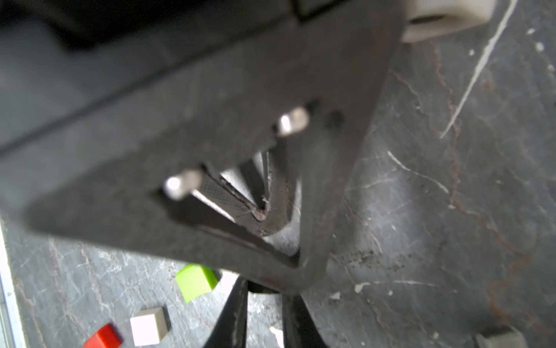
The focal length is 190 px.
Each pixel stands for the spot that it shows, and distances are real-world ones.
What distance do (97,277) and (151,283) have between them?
42 mm

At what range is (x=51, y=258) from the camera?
0.139 metres

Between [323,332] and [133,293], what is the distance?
4.72 inches

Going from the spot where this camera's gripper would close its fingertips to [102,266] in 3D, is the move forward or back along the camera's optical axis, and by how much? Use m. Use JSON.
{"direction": "forward", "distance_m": 0.035}

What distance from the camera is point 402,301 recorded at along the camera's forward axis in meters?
0.098

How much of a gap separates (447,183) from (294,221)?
0.249 feet

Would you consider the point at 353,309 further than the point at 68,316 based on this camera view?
No

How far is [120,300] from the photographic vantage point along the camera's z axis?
129mm

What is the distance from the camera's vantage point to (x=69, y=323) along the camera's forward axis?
138 mm

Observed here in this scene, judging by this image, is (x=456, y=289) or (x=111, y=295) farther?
(x=111, y=295)

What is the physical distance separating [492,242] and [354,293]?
6.7 centimetres

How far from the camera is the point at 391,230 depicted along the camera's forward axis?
9.8cm

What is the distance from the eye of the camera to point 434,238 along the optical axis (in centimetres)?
9.5

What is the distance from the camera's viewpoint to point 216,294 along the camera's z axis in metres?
0.116

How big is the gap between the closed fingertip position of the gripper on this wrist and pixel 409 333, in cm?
7.4

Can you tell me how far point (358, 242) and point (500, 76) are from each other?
94mm

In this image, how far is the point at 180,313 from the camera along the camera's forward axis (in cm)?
12.1

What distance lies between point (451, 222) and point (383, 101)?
63mm

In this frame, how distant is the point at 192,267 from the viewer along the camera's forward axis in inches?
4.33

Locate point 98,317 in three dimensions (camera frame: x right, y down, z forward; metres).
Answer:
(-0.116, 0.091, 0.133)

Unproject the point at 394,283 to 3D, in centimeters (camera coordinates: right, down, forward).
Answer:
(6.4, 5.1, 9.9)

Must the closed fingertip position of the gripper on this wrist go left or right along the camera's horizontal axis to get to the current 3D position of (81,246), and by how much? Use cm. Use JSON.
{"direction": "left", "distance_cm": 12.9}

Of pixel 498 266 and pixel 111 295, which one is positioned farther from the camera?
pixel 111 295

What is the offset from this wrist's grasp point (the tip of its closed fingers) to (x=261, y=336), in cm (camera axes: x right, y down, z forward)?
(-0.5, 3.6, 1.7)

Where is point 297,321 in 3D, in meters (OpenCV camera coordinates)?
(0.011, 0.051, 0.072)
